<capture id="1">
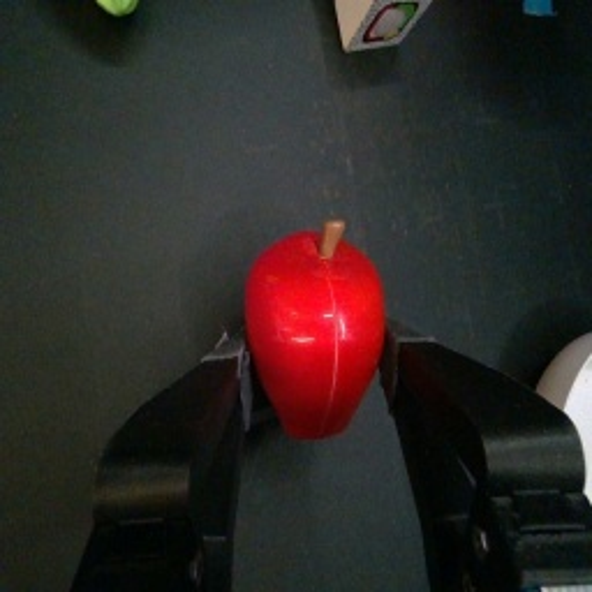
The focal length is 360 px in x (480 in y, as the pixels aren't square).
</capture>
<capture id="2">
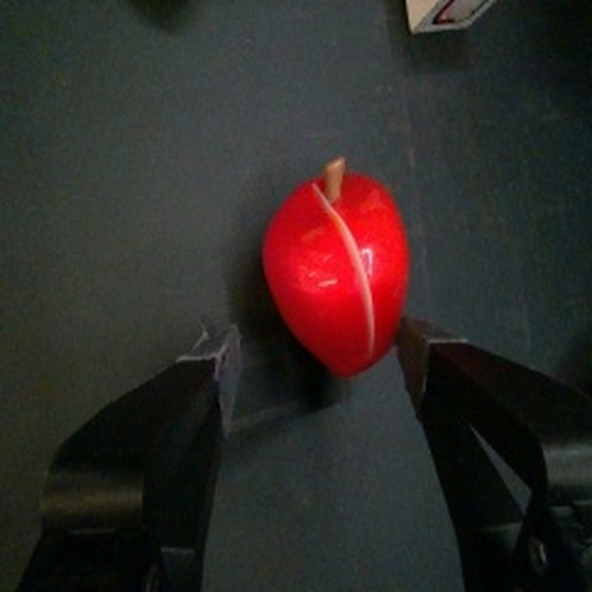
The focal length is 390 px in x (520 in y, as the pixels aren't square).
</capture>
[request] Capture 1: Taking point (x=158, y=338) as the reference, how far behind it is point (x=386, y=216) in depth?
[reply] Approx. 1.7 inches.
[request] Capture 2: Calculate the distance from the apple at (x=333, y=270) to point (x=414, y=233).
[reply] Approx. 4.0 inches.
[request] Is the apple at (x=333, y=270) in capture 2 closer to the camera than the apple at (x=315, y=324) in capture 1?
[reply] No.
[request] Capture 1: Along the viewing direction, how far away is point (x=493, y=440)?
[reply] Approx. 2.8 inches.
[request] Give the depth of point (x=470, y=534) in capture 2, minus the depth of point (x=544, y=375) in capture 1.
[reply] -4.9 inches.
